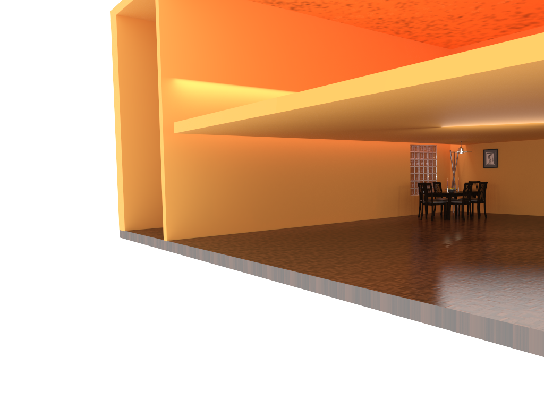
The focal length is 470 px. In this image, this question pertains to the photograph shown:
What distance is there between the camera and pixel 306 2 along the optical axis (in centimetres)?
865

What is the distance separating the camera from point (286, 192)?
9.16 metres

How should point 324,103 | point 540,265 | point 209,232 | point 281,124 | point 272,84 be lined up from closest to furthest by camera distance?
point 324,103 → point 540,265 → point 281,124 → point 209,232 → point 272,84

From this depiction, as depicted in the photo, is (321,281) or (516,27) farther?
(516,27)

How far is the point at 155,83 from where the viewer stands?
961cm

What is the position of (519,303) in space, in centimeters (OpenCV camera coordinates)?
(193, 77, 367)

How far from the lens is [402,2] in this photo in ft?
28.8

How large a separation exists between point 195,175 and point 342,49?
438 centimetres

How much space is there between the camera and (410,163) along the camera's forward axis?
37.4 feet

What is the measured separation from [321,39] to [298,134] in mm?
2734

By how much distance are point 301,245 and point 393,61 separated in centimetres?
606

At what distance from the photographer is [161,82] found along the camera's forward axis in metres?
7.58

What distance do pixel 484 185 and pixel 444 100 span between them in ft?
21.5

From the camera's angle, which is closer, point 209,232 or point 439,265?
point 439,265

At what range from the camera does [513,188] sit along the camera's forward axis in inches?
436

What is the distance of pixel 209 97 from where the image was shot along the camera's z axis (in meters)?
8.09

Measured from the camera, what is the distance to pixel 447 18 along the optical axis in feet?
31.9

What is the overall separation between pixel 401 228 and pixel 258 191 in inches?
108

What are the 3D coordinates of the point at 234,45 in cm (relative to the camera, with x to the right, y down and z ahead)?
(-66, -280, 835)

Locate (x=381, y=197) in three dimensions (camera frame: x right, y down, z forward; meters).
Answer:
(2.50, -0.14, 10.80)

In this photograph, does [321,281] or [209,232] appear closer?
[321,281]

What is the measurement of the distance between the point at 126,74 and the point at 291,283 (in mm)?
6192

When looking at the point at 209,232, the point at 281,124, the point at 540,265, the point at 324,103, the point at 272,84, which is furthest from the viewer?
the point at 272,84
